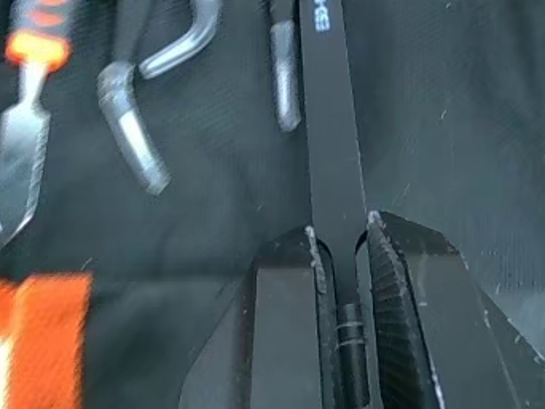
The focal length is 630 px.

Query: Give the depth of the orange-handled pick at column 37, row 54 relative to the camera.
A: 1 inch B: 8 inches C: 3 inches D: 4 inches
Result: D
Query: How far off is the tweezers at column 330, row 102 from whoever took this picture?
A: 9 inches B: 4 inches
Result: B
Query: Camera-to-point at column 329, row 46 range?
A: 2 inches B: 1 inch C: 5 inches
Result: C
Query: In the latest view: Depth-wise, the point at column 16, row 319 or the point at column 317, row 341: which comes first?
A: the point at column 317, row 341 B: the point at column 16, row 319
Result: A
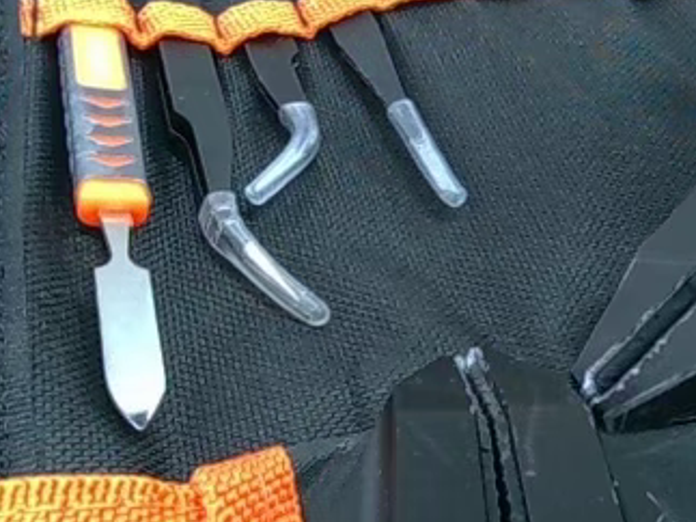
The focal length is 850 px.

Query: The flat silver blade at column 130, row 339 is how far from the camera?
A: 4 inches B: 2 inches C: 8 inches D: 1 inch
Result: A
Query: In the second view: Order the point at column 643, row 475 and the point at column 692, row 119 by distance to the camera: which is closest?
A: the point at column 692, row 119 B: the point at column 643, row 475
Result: B
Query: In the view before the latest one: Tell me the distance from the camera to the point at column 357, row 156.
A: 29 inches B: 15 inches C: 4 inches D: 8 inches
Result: C
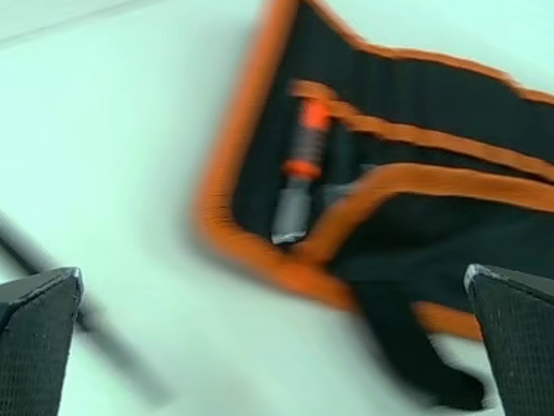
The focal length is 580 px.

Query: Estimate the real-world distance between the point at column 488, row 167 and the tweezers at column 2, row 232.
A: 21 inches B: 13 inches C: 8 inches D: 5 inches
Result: C
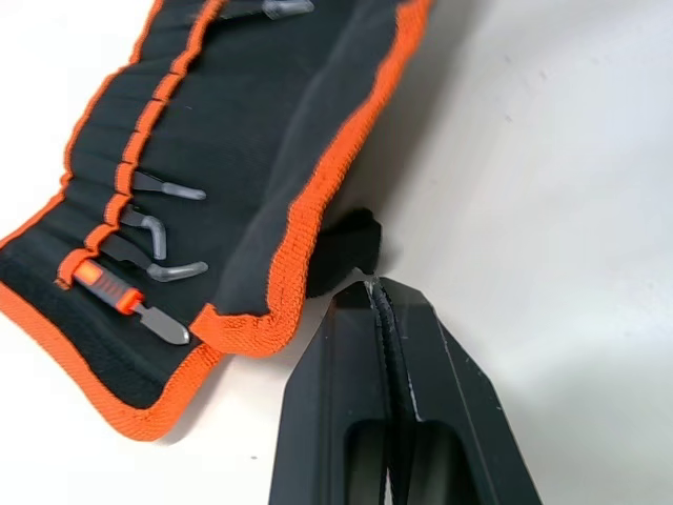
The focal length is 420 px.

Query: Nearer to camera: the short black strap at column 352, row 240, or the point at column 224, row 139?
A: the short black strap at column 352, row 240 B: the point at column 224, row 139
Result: A
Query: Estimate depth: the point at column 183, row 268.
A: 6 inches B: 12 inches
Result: A
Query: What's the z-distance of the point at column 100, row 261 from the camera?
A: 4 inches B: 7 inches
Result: B
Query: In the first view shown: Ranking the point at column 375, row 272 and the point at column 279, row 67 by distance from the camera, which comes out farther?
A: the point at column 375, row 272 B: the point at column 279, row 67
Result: B
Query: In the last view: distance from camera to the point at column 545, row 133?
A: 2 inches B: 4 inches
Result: B
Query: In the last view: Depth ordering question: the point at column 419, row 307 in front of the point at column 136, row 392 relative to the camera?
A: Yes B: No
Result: A
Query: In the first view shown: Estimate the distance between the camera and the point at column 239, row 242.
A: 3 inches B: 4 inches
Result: B
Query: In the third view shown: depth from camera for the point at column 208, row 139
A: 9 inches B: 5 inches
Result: A
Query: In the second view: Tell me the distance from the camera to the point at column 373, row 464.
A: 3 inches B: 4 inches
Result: A
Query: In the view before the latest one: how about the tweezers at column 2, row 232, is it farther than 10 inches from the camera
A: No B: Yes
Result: A
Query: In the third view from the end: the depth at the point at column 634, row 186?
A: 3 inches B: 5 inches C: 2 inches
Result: B
